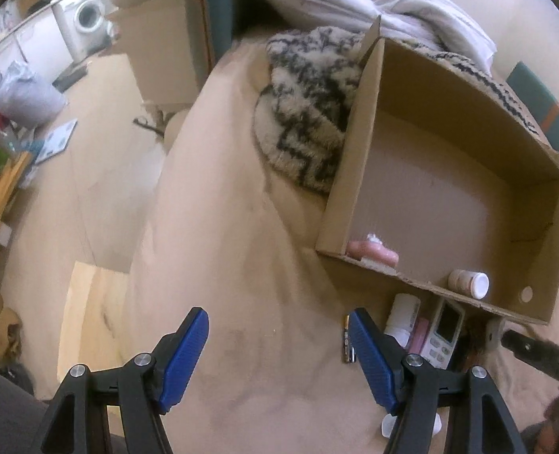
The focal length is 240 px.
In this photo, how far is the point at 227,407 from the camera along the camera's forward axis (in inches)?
6.13

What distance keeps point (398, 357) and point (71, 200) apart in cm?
111.9

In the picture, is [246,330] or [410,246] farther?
[410,246]

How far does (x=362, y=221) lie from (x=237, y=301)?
13.9 centimetres

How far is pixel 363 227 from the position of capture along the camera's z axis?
0.23 metres

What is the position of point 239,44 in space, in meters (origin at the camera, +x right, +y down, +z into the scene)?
(-0.081, -0.381, 0.398)

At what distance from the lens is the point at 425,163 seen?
23.7 centimetres

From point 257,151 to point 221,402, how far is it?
0.814ft

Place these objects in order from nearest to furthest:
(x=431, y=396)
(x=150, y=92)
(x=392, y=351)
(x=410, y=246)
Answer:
(x=431, y=396)
(x=392, y=351)
(x=410, y=246)
(x=150, y=92)

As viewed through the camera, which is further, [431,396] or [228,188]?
[228,188]

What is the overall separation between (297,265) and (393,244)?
0.10 meters

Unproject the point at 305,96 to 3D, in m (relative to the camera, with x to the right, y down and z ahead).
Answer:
(0.026, -0.133, 0.224)

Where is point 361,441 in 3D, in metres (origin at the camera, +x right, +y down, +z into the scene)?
(0.075, 0.191, 0.147)

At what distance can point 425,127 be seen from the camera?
234 mm

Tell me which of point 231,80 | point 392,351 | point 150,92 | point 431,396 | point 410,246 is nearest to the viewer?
point 431,396

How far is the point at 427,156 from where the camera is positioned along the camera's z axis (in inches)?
9.35

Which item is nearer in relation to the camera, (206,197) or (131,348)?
(131,348)

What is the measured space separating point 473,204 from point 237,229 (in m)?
0.28

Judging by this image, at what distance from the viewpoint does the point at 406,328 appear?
181 millimetres

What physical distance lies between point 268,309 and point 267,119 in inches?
7.47

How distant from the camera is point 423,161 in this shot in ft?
0.78

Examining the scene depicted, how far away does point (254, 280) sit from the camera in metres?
0.20

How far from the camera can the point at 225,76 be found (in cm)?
34.9
